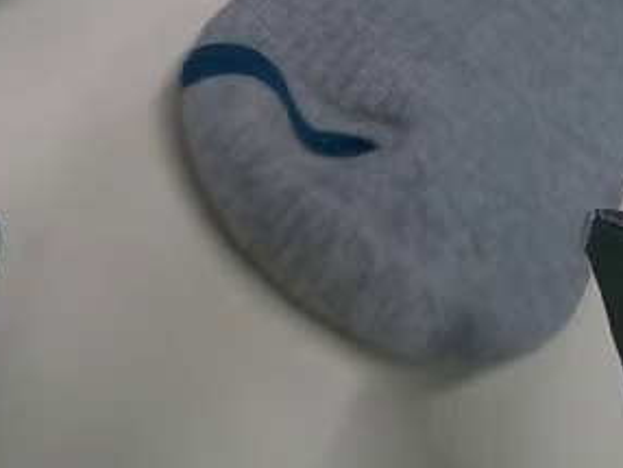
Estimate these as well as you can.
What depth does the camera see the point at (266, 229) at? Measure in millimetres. Roughly 127 mm.
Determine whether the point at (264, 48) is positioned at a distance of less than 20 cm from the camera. Yep
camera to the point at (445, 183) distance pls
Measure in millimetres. Somewhere near 141 mm.
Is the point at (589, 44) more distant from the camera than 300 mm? Nope
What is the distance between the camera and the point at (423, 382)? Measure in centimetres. The depth is 13 cm.
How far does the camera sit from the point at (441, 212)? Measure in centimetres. About 14 cm from the camera.
